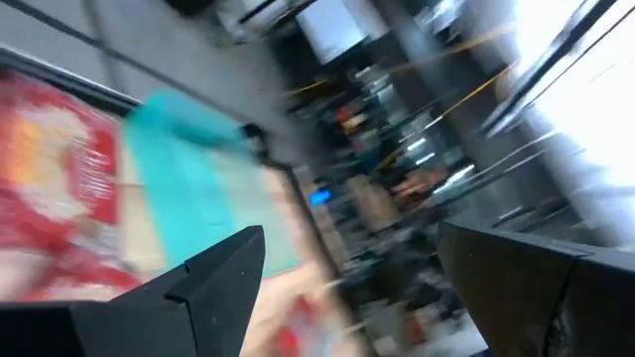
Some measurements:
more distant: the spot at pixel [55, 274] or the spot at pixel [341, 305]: The spot at pixel [341, 305]
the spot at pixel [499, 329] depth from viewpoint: 2.9 inches
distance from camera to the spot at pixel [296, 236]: 27.8 inches
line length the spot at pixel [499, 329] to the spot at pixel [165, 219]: 14.4 inches
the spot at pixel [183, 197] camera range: 14.7 inches
